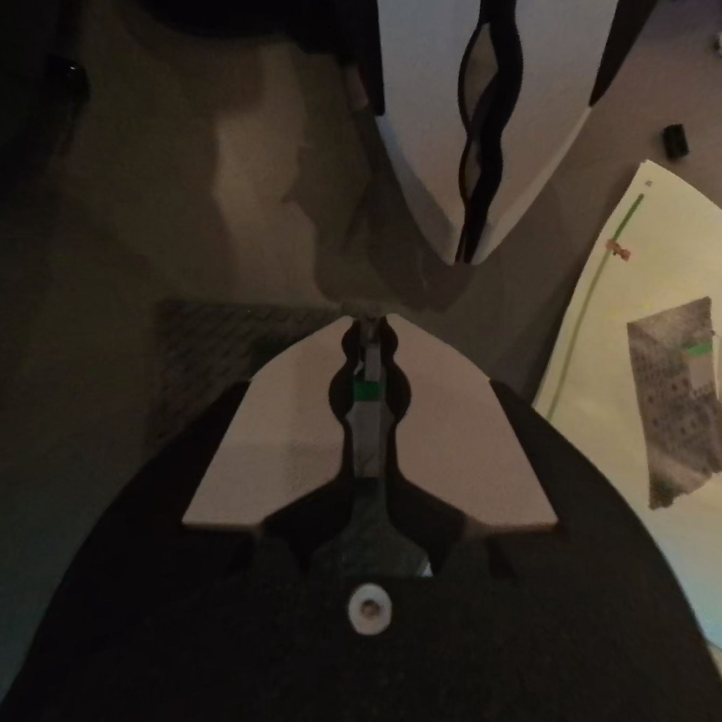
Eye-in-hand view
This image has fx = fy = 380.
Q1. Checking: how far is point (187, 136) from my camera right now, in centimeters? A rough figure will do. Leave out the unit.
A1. 17

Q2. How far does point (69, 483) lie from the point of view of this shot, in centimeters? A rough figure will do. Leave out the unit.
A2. 16

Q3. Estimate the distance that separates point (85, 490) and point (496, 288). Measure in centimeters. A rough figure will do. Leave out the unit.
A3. 20

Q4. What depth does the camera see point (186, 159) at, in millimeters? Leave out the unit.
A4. 168

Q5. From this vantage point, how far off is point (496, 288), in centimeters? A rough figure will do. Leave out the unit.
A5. 18

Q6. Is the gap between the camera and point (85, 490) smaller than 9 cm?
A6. Nope.

